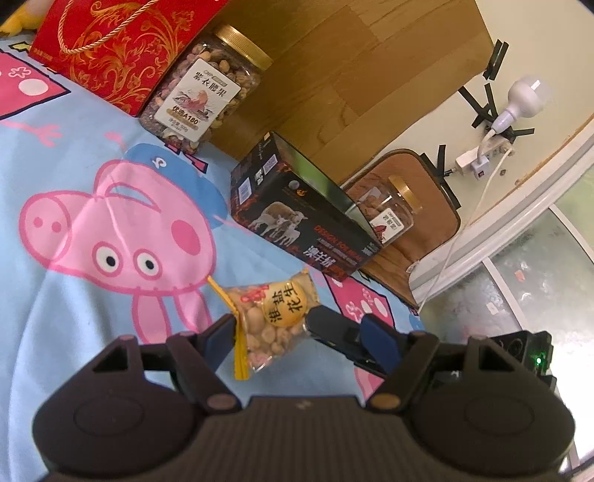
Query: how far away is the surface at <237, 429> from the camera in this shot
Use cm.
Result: 4.9 centimetres.
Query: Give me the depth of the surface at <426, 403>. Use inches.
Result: 2.2 inches.
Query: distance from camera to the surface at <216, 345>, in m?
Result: 0.111 metres.
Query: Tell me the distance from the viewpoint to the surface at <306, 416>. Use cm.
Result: 5.4 centimetres.
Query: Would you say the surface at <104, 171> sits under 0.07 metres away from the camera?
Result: No.
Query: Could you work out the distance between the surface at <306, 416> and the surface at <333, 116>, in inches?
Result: 18.6 inches.
